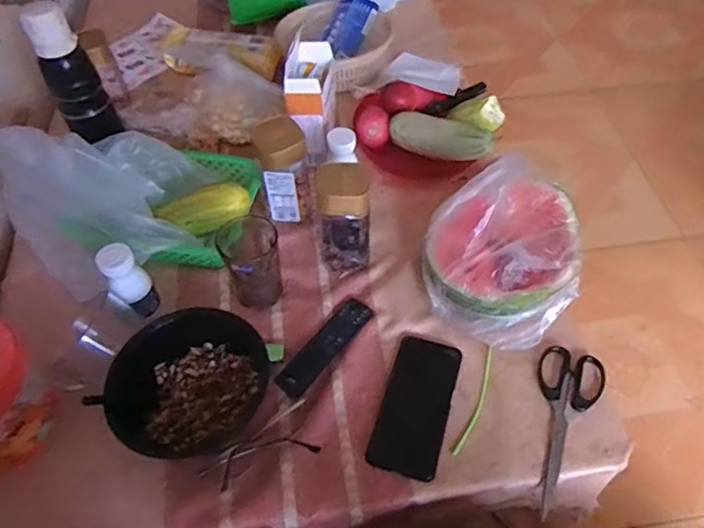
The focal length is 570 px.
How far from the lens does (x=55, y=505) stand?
0.605m

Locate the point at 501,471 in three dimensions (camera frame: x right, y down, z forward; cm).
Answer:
(16.0, 22.1, 60.3)

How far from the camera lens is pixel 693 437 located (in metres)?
1.032

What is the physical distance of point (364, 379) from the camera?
2.192 ft

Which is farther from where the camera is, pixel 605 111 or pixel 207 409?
pixel 605 111

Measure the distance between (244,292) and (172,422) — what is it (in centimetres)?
18.4

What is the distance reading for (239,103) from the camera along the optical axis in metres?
0.929

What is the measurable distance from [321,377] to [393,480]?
0.459 feet

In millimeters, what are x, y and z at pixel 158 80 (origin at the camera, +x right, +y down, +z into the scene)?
(-357, -341, 1051)

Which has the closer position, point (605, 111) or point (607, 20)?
point (605, 111)

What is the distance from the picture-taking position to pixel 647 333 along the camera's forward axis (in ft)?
3.942

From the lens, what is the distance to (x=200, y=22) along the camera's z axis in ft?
3.847

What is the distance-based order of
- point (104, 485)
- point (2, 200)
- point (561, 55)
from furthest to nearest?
point (561, 55)
point (2, 200)
point (104, 485)

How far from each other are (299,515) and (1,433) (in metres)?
0.307

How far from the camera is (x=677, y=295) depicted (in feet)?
4.142

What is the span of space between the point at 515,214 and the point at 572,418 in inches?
9.41

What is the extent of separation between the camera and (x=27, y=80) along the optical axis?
937mm

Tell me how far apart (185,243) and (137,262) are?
6.2 centimetres

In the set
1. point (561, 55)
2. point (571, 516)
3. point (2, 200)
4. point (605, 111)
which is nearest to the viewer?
point (571, 516)

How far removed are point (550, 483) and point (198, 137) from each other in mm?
702

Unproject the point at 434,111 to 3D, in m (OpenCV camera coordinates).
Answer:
(0.133, -0.246, 0.903)

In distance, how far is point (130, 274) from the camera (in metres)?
0.668
